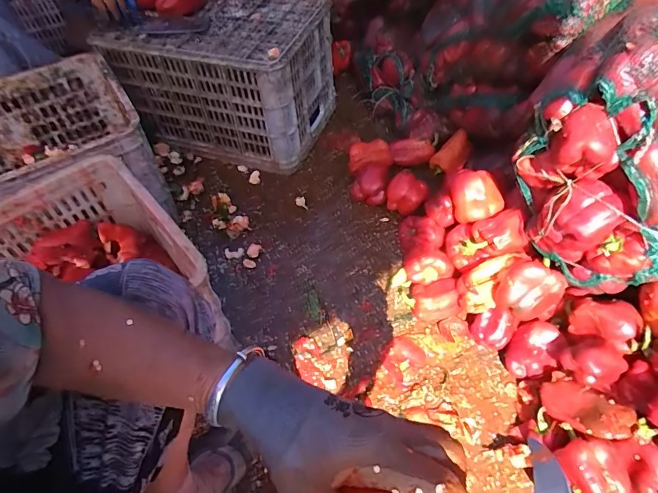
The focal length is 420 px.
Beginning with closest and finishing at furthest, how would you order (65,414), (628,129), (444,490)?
(444,490)
(65,414)
(628,129)

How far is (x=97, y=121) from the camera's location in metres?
1.055

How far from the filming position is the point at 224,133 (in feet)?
3.496

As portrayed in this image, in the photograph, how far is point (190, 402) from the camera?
0.282 m

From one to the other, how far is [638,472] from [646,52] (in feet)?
1.794

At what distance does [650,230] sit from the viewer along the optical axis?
57.9 cm

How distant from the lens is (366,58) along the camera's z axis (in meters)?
1.257

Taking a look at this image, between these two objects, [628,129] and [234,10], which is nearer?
[628,129]

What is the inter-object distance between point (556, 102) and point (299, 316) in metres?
0.561

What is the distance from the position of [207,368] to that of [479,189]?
0.680 m

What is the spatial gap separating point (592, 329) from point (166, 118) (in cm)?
103.8

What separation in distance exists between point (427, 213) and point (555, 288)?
0.290 m

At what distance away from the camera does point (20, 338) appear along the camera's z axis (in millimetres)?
258

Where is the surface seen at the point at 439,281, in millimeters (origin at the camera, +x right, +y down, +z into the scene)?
(215, 69, 834)

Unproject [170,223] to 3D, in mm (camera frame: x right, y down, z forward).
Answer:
(-231, -32, 610)

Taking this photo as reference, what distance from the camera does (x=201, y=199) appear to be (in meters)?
1.059

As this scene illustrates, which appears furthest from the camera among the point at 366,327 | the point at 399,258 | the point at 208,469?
the point at 399,258

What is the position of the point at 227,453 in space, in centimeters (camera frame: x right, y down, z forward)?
(-15.7, 32.0, 64.2)

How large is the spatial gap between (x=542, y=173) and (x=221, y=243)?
65.5cm

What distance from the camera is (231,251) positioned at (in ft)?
3.114

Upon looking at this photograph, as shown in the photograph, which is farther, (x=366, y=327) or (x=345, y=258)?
(x=345, y=258)

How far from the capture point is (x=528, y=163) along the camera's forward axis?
2.230 feet

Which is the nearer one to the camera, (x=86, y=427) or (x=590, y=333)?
(x=86, y=427)
